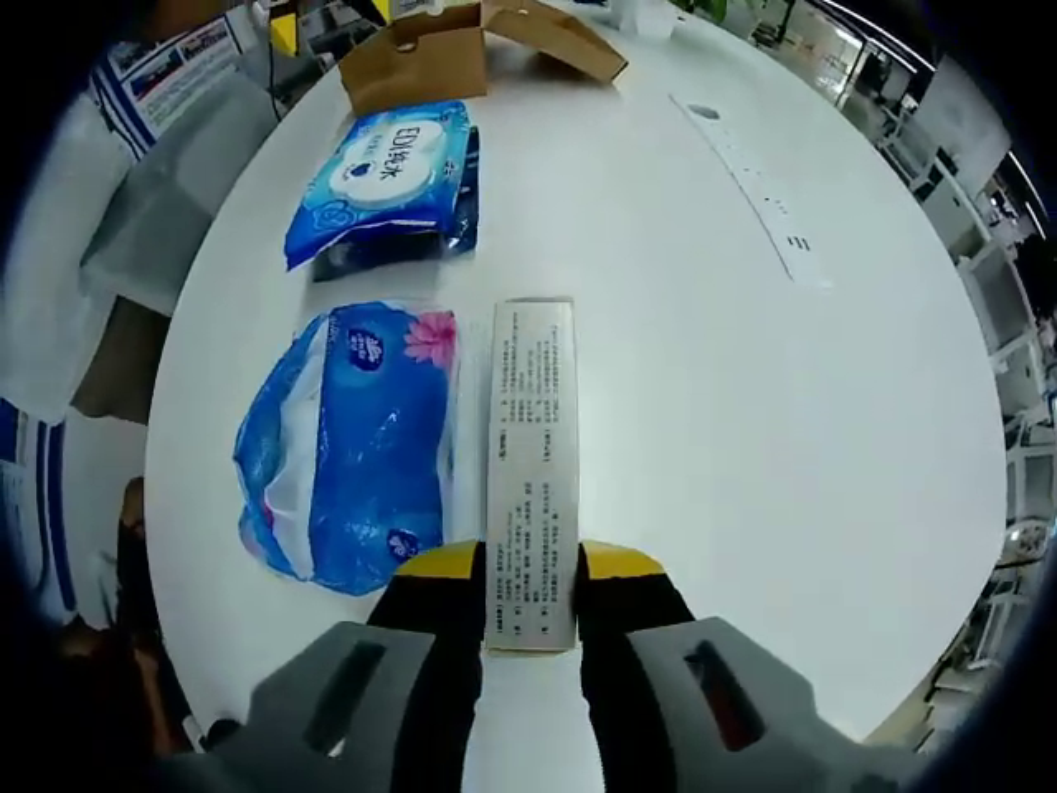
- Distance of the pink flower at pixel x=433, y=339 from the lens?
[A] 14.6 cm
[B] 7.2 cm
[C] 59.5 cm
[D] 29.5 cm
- [A]
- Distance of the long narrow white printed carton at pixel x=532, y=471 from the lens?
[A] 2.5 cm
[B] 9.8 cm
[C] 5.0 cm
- [B]
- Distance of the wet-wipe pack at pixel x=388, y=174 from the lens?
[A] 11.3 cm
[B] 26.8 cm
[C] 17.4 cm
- [C]
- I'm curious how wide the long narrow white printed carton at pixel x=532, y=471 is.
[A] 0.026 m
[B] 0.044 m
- [A]
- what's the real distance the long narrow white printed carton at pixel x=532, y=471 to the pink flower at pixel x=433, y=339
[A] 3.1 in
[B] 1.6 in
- [A]
